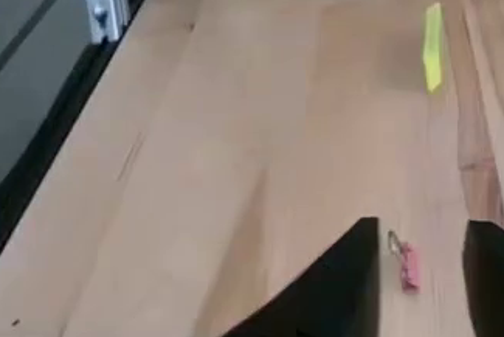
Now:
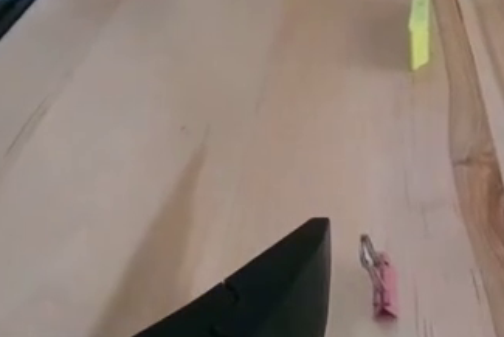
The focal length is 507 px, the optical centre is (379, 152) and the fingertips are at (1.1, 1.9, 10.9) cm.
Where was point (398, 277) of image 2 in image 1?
[419, 260]
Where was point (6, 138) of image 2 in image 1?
[116, 167]
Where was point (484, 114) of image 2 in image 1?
[486, 126]
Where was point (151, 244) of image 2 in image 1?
[234, 245]
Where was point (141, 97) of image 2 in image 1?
[214, 126]
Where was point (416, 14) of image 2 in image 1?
[428, 47]
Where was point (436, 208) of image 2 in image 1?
[447, 206]
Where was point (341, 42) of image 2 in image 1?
[369, 68]
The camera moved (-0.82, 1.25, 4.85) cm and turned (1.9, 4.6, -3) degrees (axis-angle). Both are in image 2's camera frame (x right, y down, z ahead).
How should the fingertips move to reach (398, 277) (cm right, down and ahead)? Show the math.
Match in image 1: (419, 260)
Lens distortion: small
Without the rotation = (419, 260) rotated by (-1.9, -4.6, 3) degrees = (372, 278)
Parallax in x = 372 - 398 = -26 px
Pixels from centre = 372 - 379 = -7 px
Depth = (focal length * move right - pixels from centre * move ahead) / parallax = (507 * (-0.82) - (-7) * 4.85) / (-26) = (-415.74 - (-33.95)) / (-26) = -381.79 / (-26) = 14.7 cm
Right of the camera = (x - centre x) * depth / focal length = (398 - 379) * 14.7 / 507 = 0.6 cm
Down from the camera = (y - centre y) * depth / focal length = (277 - 152) * 14.7 / 507 = 3.6 cm
Offset = (right, down, depth) - fingertips = (0.6, 3.6, 14.7) - (1.1, 1.9, 10.9) = (-0.5, 1.7, 3.8) cm
Would closing now pinch that exact spot? no
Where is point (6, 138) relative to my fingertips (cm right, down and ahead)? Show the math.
Match in image 1: (116, 167)
Lens distortion: small
Without the rotation = (116, 167) rotated by (-1.9, -4.6, 3) degrees = (61, 169)
Parallax in x = 61 - 6 = 55 px
Pixels from centre = 61 - 379 = -318 px
Depth = (focal length * move right - pixels from centre * move ahead) / parallax = (507 * (-0.82) - (-318) * 4.85) / 55 = (-415.74 - (-1542.3)) / 55 = 1126.56 / 55 = 20.5 cm
Right of the camera ~ -15.3 cm
Down from the camera ~ -0.5 cm
Offset = (right, down, depth) - fingertips = (-15.3, -0.5, 20.5) - (1.1, 1.9, 10.9) = (-16.4, -2.4, 9.6) cm
Would closing now pinch that exact spot? no
